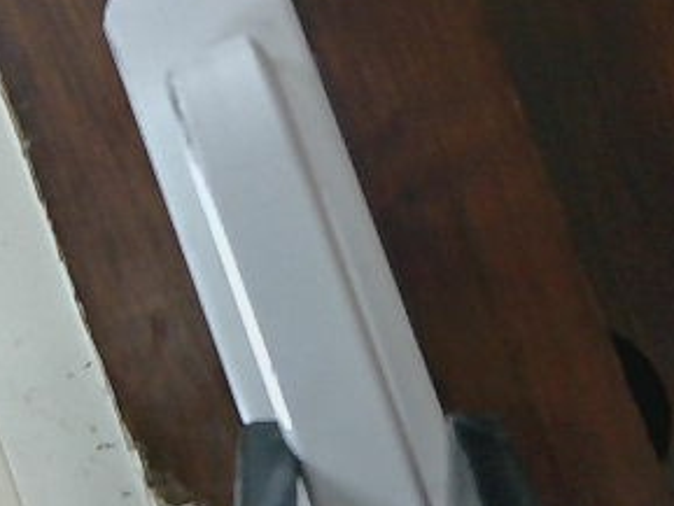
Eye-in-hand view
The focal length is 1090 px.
distance from the surface at [469, 19] to the surface at [78, 248] is roughly 7.5 centimeters
The distance from the camera to the surface at [563, 500] is 18.4 centimeters.
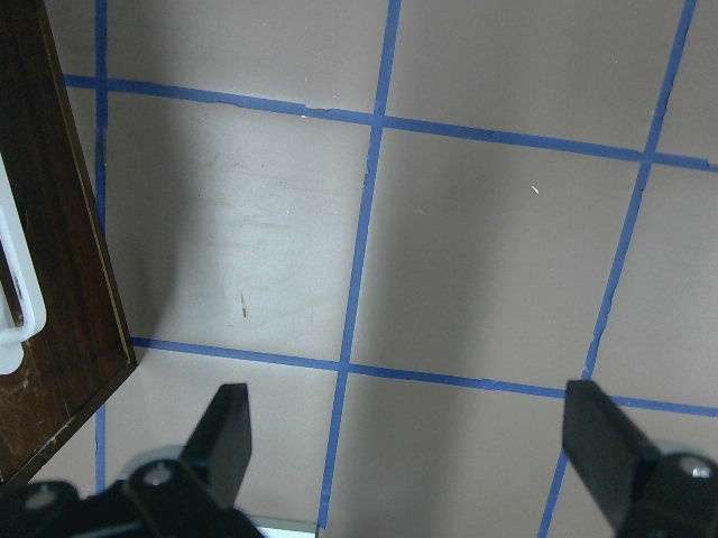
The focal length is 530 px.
distance from the surface at [457, 169] to the surface at [384, 438] is roughly 28.6 centimeters
The distance from the camera to the surface at [457, 169] is 46.7 centimeters.
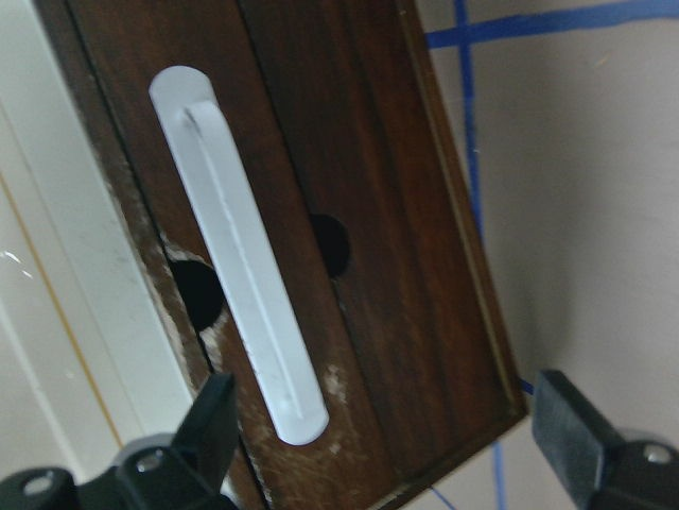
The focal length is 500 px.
distance from the surface at [162, 196] to the surface at [517, 29] is roughly 20.0 centimeters
The distance from the camera to the surface at [162, 196] is 23.7 centimeters.
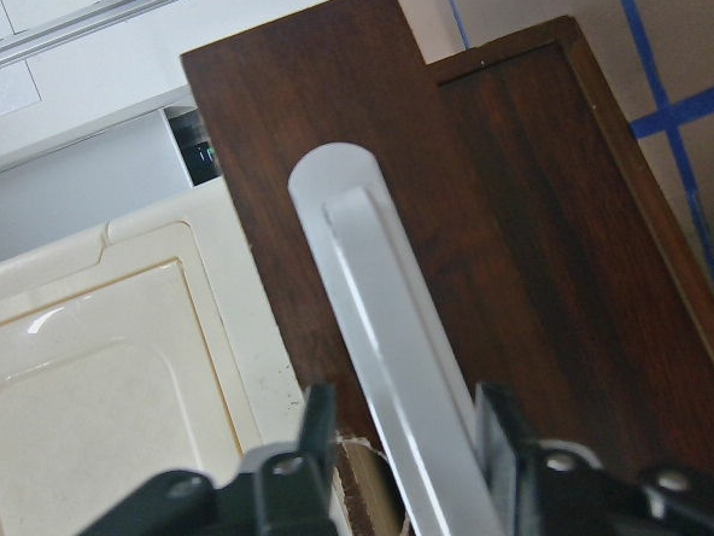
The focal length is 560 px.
distance from the surface at [621, 91] to the surface at [435, 184] is roughly 15.8 centimeters
The distance from the camera to the surface at [71, 332] is 29.7 centimeters.
